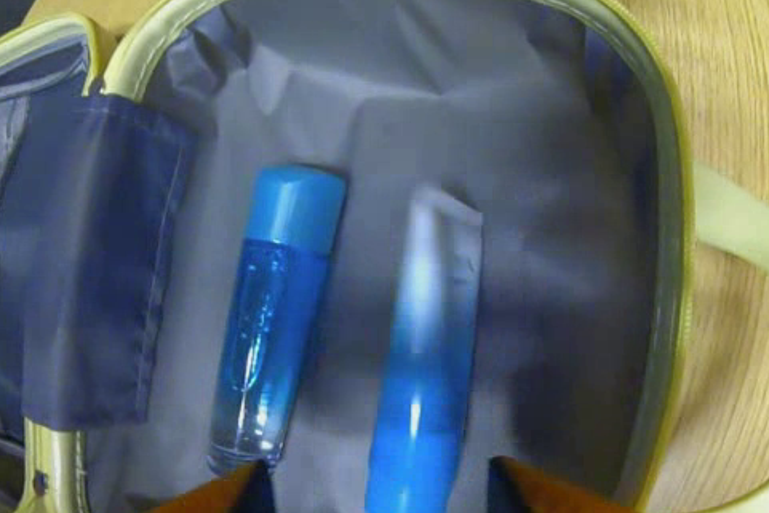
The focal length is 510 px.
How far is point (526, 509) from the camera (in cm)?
10.9
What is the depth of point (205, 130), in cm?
24.7
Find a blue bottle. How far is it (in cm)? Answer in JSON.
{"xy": [296, 195], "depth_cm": 21.3}
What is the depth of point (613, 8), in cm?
13.8
